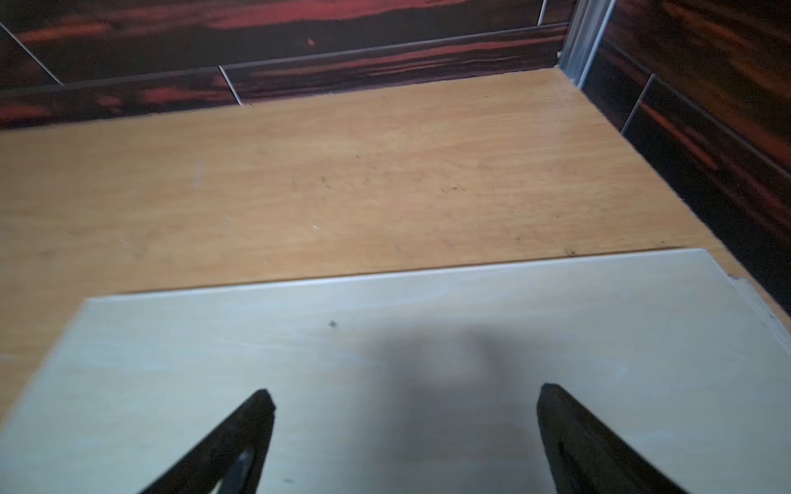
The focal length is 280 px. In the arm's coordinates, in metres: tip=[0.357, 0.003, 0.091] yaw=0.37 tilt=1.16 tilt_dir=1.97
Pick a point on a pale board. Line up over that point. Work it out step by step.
Pale board: pixel (385, 337)
Where the gripper would land: (416, 438)
Gap right in the image ≈ -0.018 m
Gap up in the image ≈ 0.053 m
Image right, in the arm's axes = (cos(yaw), sin(yaw)) = (cos(0.37), sin(0.37)) = (0.932, 0.362)
Image up, in the arm's axes = (-sin(yaw), cos(yaw)) = (-0.362, 0.932)
Move = gap right × image right + gap up × image up = -0.018 × (0.932, 0.362) + 0.053 × (-0.362, 0.932) = (-0.036, 0.043) m
Target = tip + move = (0.357, 0.003) + (-0.036, 0.043) = (0.321, 0.046) m
Distance to move = √((-0.036)² + 0.043²) = 0.056 m
Lined up before the move (within 0.02 m)? 0.056 ≥ 0.02, so no
